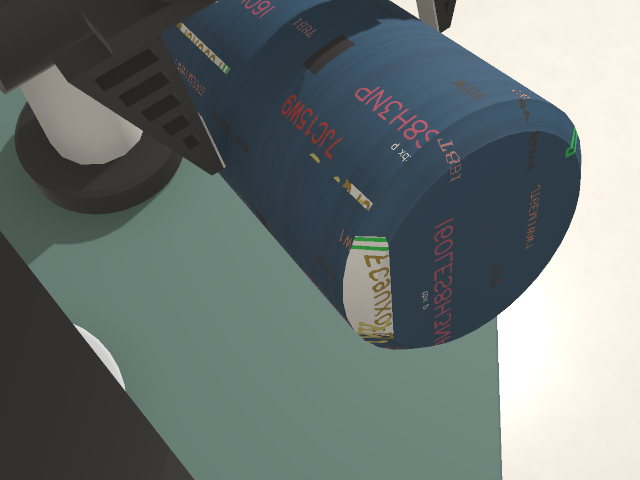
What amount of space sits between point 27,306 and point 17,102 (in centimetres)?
58.4

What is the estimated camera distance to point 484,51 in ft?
6.236

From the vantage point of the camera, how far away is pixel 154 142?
660 mm

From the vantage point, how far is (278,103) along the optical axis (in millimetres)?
227

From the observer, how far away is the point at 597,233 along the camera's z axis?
1680 millimetres

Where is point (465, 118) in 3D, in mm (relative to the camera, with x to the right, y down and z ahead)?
(35, -30, 195)

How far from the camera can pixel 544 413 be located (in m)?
1.508

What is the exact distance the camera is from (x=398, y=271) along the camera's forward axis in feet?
0.677

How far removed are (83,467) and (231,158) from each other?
10.8cm

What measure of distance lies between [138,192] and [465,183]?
1.613 ft

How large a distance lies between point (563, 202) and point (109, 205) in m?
0.489

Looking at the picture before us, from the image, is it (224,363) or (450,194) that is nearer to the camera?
(450,194)

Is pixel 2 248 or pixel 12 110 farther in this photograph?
pixel 12 110

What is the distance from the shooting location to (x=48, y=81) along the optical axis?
0.555 m

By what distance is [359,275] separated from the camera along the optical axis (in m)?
0.204

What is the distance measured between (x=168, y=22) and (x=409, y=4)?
185.6 cm

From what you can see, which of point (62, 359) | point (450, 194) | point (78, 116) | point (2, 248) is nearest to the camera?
point (2, 248)

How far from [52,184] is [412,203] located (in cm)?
50.8

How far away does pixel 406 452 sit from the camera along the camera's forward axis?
0.579 m

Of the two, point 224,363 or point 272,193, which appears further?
point 224,363

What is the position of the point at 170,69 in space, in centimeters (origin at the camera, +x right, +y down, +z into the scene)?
(-4.1, -4.6, 21.8)

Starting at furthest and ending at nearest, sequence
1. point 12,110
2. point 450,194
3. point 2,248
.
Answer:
1. point 12,110
2. point 450,194
3. point 2,248

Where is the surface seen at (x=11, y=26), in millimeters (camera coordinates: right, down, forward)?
(-184, -127, 477)
